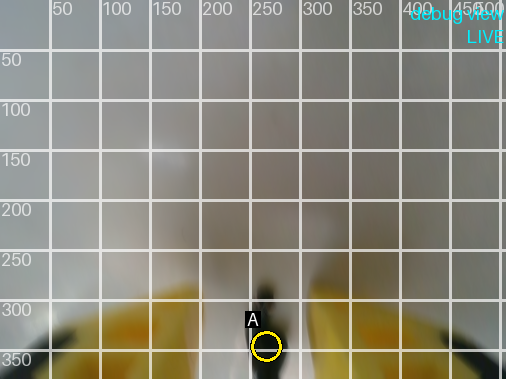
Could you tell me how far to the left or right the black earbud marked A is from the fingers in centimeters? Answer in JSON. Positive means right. {"right_cm": 0.4}
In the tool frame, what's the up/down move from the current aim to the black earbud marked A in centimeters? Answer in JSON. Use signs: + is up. {"up_cm": -1.7}
